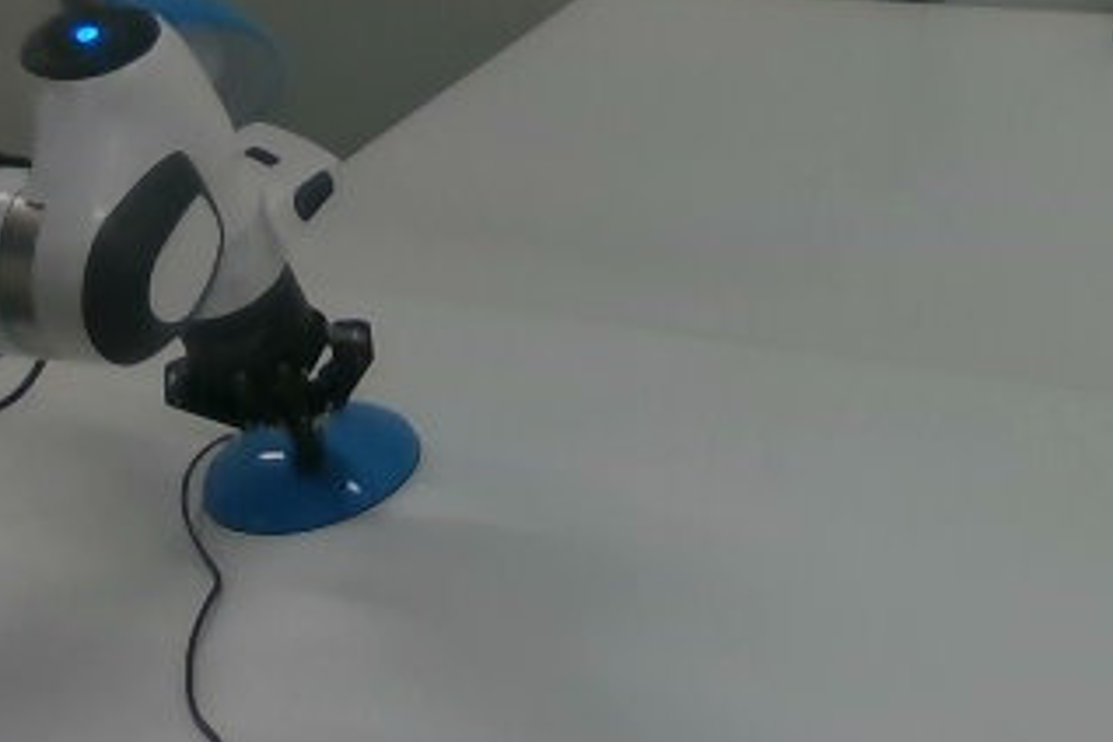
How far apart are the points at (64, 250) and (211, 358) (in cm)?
20.1
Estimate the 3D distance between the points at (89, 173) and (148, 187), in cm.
2.9
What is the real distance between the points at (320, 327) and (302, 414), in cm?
7.1
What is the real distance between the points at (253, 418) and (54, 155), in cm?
29.4
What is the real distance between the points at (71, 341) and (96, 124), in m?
0.108
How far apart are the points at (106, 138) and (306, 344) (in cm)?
24.1
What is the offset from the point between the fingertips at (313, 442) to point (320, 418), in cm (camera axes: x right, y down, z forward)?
1.2, -1.5, -2.9
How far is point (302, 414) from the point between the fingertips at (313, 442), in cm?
4.7
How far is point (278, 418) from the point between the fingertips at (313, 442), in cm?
4.9
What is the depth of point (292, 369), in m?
1.277
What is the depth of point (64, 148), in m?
1.051
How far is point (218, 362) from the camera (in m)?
1.236
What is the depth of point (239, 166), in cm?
115.8
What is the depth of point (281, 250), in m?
1.206
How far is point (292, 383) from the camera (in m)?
1.291
